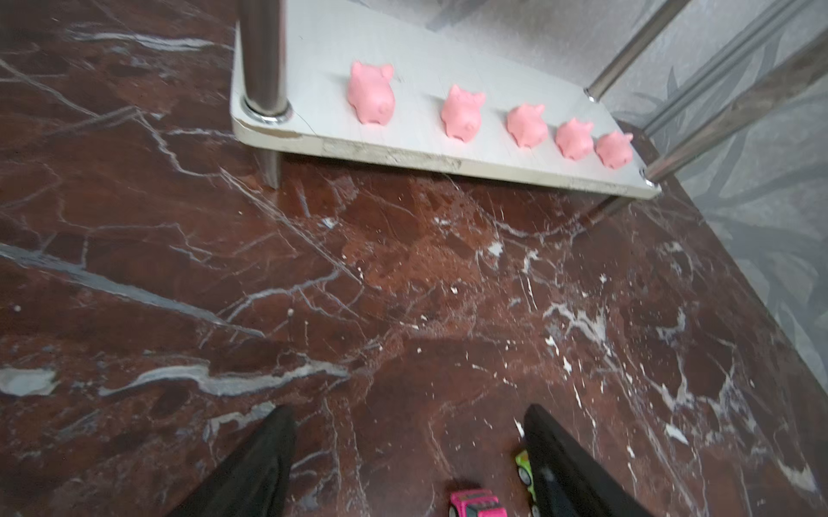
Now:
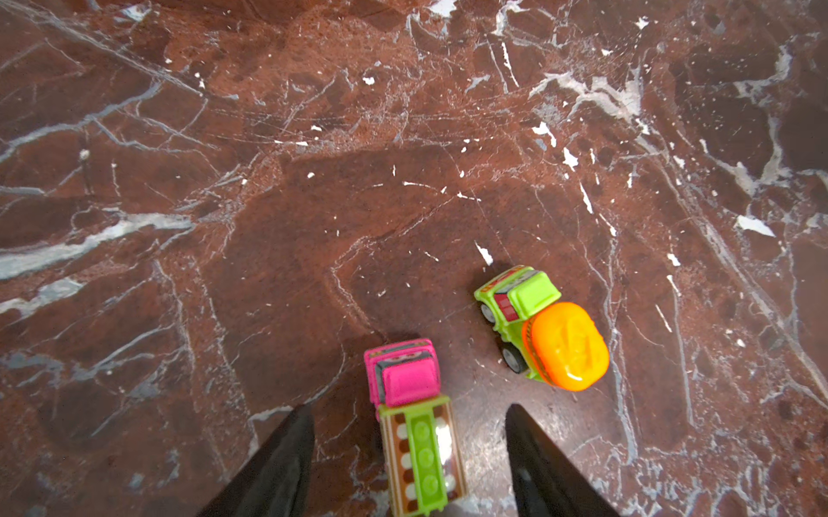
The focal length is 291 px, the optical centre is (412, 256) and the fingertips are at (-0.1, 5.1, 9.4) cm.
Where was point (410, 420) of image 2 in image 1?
out of view
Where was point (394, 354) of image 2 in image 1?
[476, 500]
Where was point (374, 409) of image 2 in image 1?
out of view
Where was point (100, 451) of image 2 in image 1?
out of view
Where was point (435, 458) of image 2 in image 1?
out of view
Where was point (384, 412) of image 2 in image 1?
out of view
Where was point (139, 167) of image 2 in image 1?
[321, 327]
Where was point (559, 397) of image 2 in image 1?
out of view
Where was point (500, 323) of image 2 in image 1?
[532, 486]
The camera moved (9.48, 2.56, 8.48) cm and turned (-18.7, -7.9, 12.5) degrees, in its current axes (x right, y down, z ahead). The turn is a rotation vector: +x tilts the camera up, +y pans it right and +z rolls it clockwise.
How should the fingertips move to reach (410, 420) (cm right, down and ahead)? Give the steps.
In image 1: out of view, so can't triangulate
Depth by eye: about 9.7 cm
Right of the camera: about -0.1 cm
Down from the camera: about 5.1 cm
From the fingertips = (right, down, depth) - fingertips = (-0.1, 5.1, 9.7) - (-0.1, 5.1, 9.4) = (0.0, 0.0, 0.3) cm
Would the fingertips close on that exact spot? yes
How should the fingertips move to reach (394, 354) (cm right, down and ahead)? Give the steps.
In image 1: (476, 500)
Lens distortion: small
Corrected for the turn = (476, 500) rotated by (18.7, 7.9, -12.5) degrees = (540, 357)
Shift in x = 540 - 394 = 146 px
Pixels from centre = 540 - 412 = 128 px
Depth = (focal length * move right - pixels from centre * move ahead) / shift = (291 * 9.48 - 128 * 8.48) / 146 = (2758.68 - 1085.44) / 146 = 1673.24 / 146 = 11.5 cm
Right of the camera: about -0.7 cm
Down from the camera: about 3.6 cm
From the fingertips = (right, down, depth) - fingertips = (-0.7, 3.6, 11.5) - (-0.1, 5.1, 9.4) = (-0.6, -1.5, 2.1) cm
Would the fingertips close on that exact spot? no
